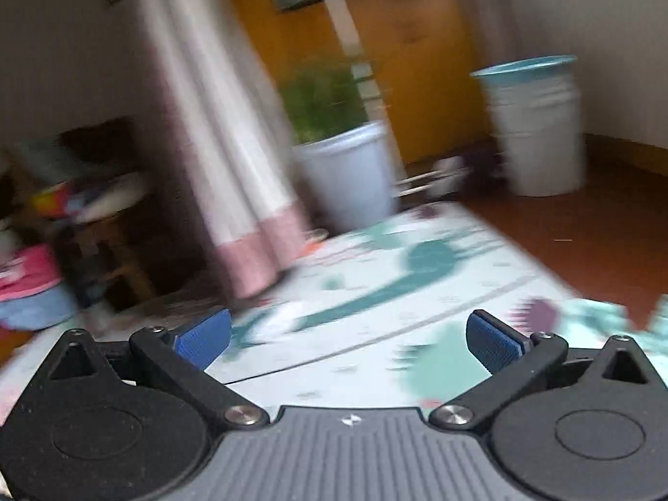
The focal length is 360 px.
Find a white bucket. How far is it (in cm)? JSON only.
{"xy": [349, 172], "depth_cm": 122.9}
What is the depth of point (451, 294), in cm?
76.1
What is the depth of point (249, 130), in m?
1.026
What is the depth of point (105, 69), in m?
1.275
